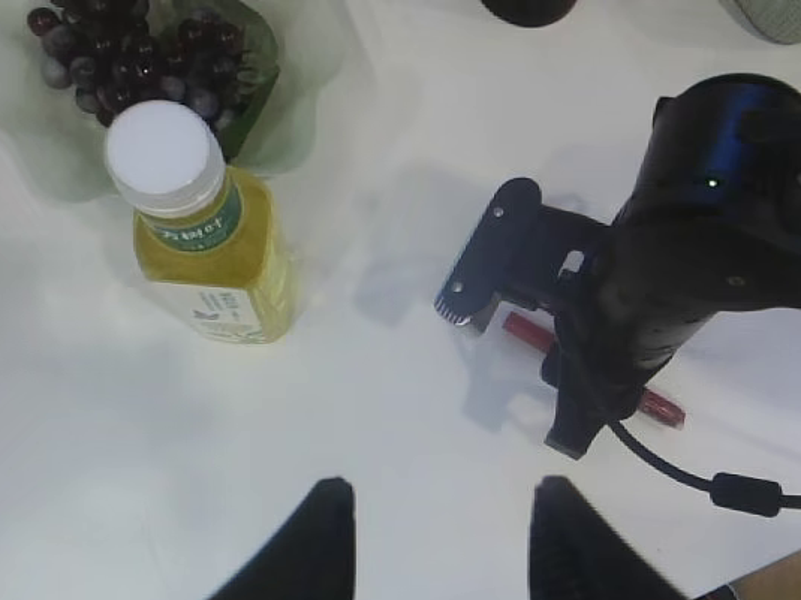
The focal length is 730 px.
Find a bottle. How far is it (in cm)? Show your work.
Pixel: (208, 246)
Edges: (135, 245), (271, 201)
Apparent span = sqrt((271 - 135)^2 + (245 - 201)^2) = 143 px
Physical span: about 6.4 cm
Depth = focal length * physical span / apparent span = 730 * 6.4 / 143 = 32.7 cm
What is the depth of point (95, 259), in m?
0.469
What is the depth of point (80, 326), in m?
0.459
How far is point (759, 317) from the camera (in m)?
0.500
